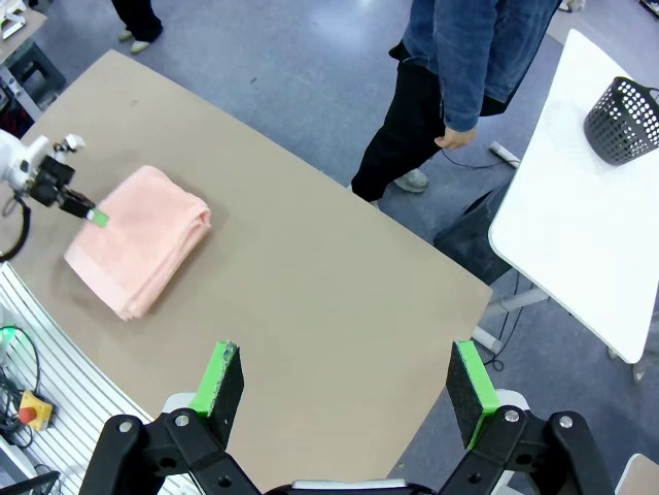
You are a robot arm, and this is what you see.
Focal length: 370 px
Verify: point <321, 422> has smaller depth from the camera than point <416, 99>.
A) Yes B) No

A

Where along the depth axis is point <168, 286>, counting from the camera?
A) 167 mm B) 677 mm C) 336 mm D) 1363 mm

B

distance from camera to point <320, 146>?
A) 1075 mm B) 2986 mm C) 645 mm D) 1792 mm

D

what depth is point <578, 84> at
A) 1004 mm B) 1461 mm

A

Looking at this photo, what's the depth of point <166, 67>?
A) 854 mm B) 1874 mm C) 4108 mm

B

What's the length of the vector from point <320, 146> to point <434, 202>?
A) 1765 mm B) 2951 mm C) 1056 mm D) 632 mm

D

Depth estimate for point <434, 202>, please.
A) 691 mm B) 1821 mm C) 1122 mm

B

